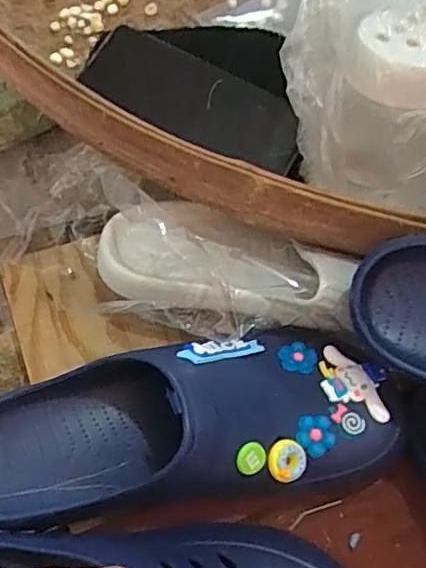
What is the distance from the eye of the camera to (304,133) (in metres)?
0.423

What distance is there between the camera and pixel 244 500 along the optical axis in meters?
0.404

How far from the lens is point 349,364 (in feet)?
1.301

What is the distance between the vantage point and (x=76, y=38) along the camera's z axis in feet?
1.813

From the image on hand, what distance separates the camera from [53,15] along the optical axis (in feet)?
1.837

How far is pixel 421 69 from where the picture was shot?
0.343m

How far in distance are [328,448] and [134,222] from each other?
0.212 metres

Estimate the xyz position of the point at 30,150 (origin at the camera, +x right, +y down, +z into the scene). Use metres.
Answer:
(-0.382, -0.277, 1.313)

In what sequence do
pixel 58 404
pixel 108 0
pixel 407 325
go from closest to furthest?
pixel 407 325 < pixel 58 404 < pixel 108 0

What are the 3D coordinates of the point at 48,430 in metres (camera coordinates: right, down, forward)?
(-0.108, 0.097, 0.399)

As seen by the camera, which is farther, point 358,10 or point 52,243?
point 52,243

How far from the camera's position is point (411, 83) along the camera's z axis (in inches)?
13.73

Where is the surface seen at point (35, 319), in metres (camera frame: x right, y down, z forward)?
(-0.136, 0.027, 0.469)

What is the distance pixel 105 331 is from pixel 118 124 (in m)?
0.151

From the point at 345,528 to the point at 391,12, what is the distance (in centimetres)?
32.3

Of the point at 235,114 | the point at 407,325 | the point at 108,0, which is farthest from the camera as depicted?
the point at 108,0

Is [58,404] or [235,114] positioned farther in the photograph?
[235,114]

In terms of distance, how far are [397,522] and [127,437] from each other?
0.194 metres

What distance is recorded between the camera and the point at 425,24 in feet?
1.199

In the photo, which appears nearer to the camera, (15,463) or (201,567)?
(201,567)

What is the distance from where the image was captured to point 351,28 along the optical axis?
374mm

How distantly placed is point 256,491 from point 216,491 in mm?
28

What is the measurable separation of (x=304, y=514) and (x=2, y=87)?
113.1 centimetres
